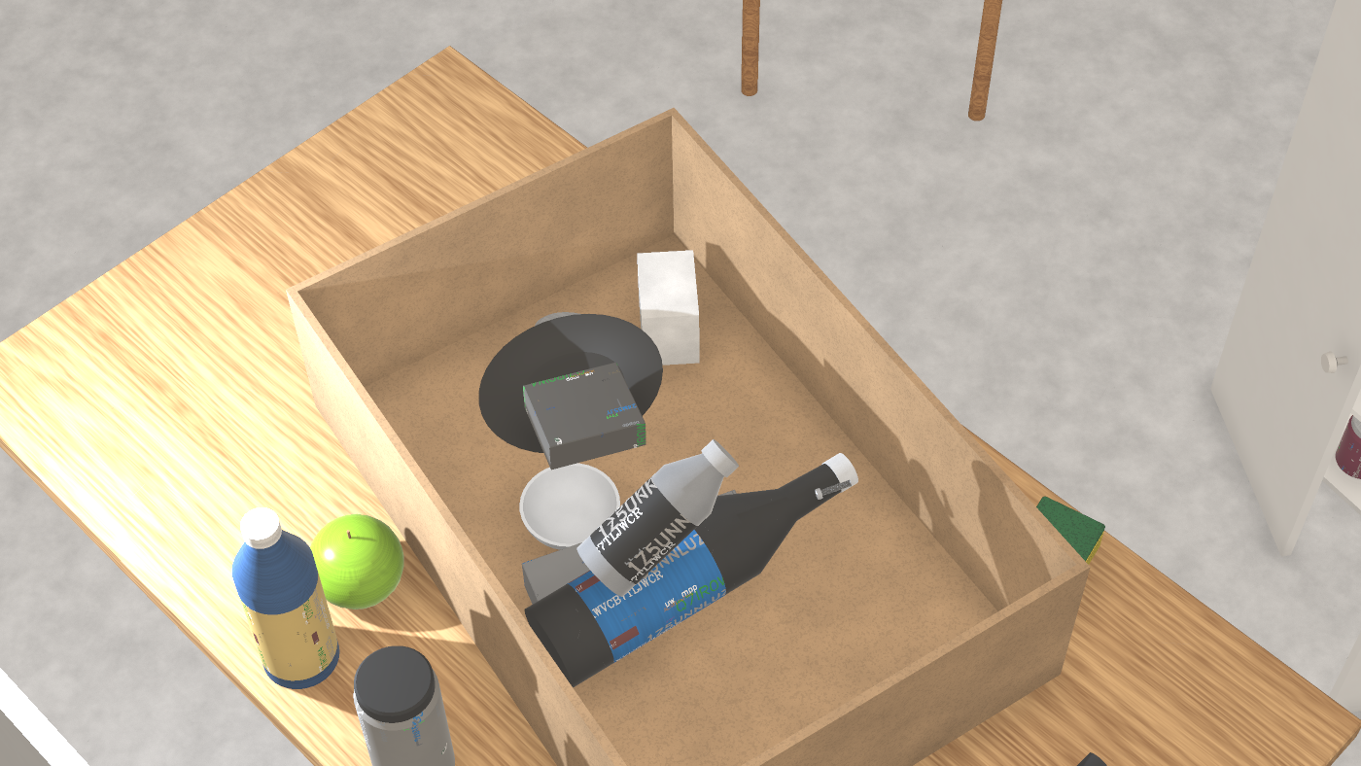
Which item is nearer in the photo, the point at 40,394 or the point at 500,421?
the point at 500,421

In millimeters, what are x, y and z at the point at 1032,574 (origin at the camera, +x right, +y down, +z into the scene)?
(288, 156, 1677)

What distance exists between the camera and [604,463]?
186.8 cm

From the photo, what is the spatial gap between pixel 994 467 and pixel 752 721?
0.292m

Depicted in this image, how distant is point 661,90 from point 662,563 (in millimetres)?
1872

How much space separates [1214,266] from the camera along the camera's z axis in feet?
10.491

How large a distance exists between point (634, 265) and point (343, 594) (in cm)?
46.8

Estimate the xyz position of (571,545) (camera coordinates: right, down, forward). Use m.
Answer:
(-0.095, 0.141, 1.779)

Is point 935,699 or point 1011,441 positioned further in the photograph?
point 1011,441

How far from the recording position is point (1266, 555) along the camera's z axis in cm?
287.7

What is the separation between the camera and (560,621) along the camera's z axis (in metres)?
1.660

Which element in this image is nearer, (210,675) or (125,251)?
(210,675)

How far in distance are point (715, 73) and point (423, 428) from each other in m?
1.697

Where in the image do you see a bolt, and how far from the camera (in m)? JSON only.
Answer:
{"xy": [831, 489], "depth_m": 1.734}

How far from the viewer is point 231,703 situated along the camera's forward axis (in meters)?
2.754

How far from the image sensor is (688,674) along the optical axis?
173.6 centimetres

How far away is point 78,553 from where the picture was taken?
9.516ft

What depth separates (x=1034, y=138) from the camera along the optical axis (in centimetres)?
336.8

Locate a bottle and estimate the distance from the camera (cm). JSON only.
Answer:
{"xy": [656, 518], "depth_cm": 162.1}
